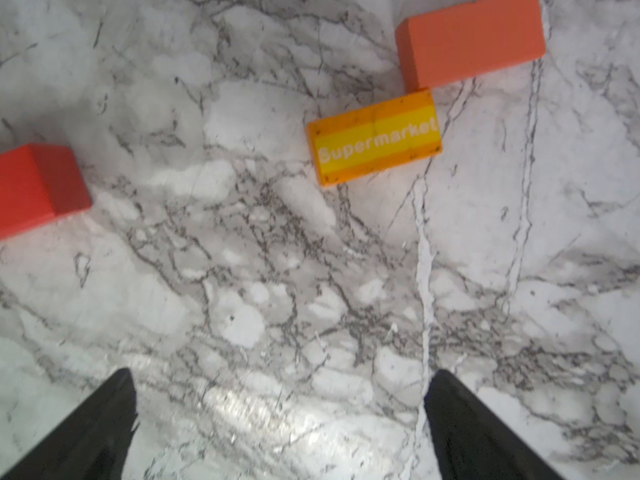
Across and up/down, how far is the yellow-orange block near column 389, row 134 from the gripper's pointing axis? 5.1 centimeters right; 4.2 centimeters up.
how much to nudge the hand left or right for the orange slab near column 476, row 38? 8.9 centimeters right.
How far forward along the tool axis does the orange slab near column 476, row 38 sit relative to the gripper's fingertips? 10.2 centimeters.
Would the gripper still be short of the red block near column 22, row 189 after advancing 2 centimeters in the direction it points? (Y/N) Y.
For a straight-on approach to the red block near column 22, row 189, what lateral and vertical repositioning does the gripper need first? 10.2 centimeters left; 3.0 centimeters up.
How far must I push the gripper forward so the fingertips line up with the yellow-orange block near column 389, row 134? 8.7 centimeters.
